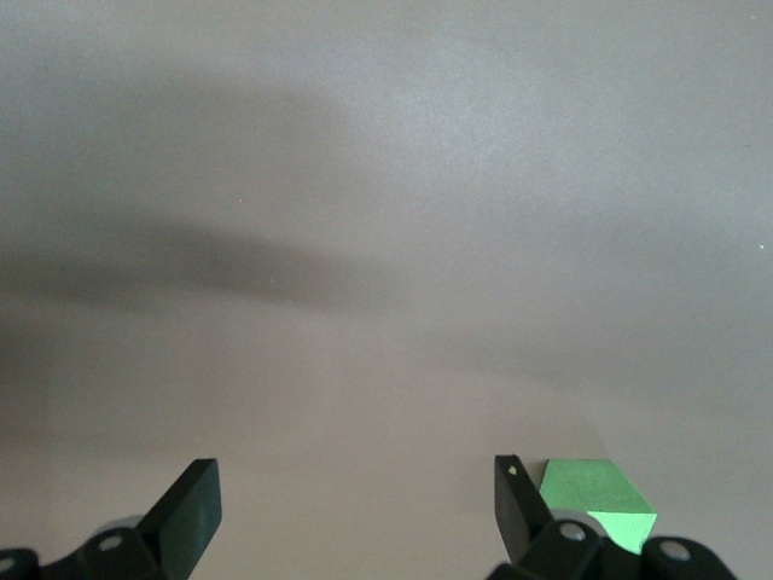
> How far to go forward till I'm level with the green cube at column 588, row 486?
About 192 mm.
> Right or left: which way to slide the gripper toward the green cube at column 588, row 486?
The answer is right.
